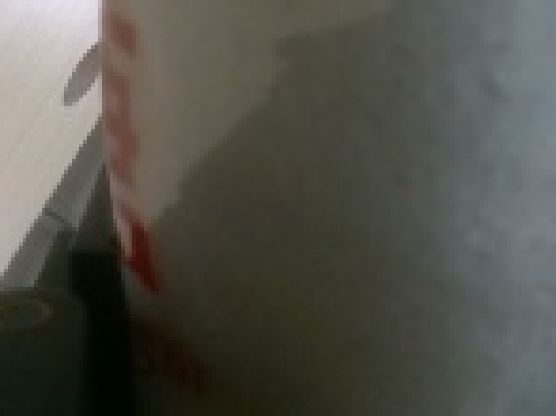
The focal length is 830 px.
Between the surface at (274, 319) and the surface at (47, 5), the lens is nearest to the surface at (274, 319).
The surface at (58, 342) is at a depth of 0.069 m.
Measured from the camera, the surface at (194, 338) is 0.078 m away.
